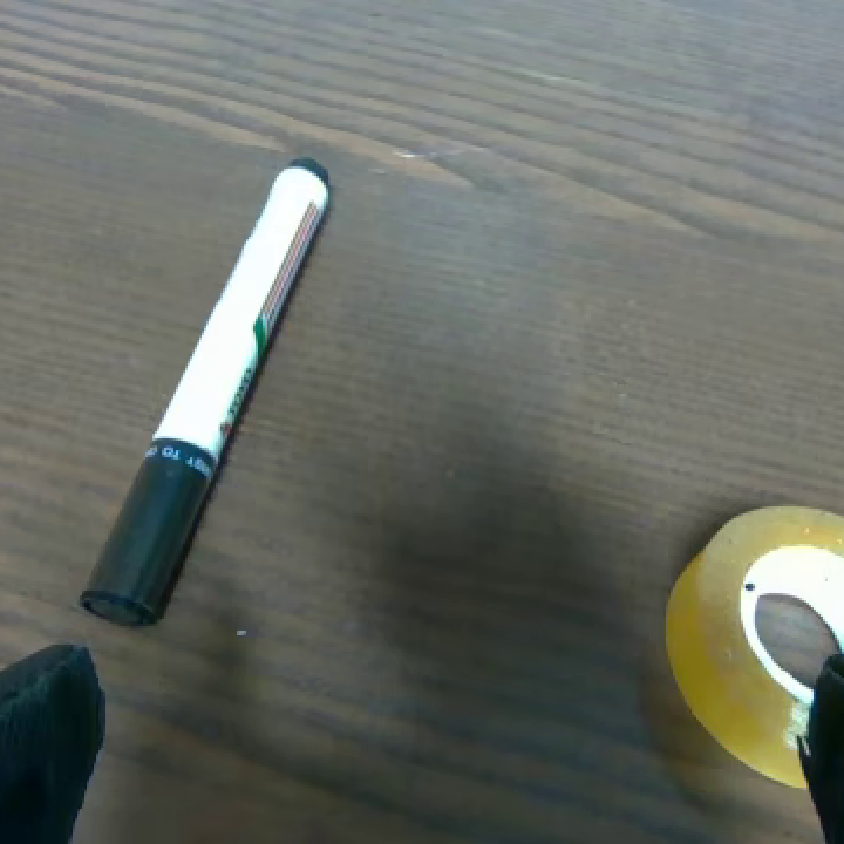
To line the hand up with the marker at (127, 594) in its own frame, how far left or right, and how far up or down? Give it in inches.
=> 2.5 inches left, 1.1 inches down
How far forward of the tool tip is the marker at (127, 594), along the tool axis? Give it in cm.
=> 5.2 centimetres
